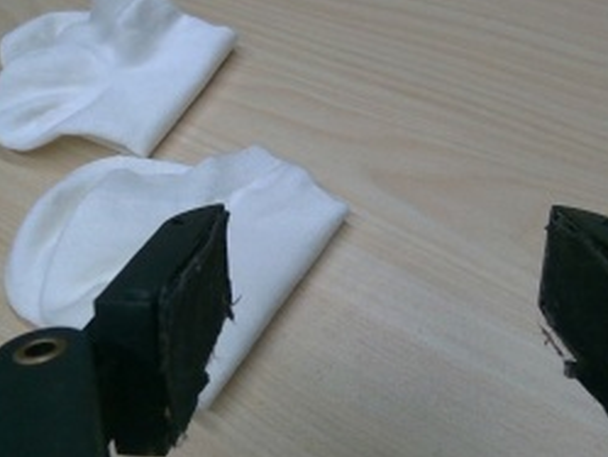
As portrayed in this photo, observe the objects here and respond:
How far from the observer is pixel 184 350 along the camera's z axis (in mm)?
76

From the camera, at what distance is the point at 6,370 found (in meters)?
0.065

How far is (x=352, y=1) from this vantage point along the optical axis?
0.278 m

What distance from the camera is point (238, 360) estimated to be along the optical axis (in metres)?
0.165

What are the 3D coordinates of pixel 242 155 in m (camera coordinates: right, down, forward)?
(-0.023, -0.029, 0.207)

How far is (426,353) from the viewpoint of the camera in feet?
0.535

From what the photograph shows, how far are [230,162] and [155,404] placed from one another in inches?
5.57

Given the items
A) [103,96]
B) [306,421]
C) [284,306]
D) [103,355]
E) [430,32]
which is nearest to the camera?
[103,355]

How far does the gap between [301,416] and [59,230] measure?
0.358ft

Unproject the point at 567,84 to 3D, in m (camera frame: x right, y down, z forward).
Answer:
(0.120, -0.066, 0.231)

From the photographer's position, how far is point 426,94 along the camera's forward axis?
232 mm

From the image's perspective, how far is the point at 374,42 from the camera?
0.256 meters

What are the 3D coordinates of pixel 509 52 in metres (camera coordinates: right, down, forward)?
(0.099, -0.085, 0.247)

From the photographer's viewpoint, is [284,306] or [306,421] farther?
[284,306]

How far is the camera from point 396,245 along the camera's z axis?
0.187 meters

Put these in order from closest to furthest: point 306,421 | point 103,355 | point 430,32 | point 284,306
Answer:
point 103,355, point 306,421, point 284,306, point 430,32

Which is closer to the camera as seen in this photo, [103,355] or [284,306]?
[103,355]

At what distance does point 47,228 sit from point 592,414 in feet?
0.619

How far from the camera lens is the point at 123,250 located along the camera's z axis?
7.17 inches

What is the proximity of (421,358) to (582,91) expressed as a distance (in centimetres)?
15.0

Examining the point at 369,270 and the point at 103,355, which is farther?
the point at 369,270

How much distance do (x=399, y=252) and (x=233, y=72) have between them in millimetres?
123

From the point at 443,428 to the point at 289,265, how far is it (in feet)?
0.227
